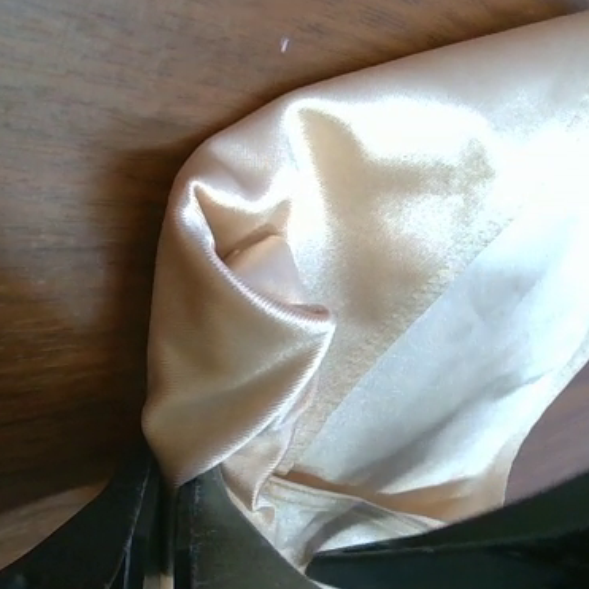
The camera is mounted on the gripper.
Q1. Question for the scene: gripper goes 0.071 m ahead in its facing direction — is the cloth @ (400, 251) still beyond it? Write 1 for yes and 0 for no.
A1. 0

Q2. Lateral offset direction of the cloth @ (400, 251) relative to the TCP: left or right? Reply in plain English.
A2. I'm going with right.

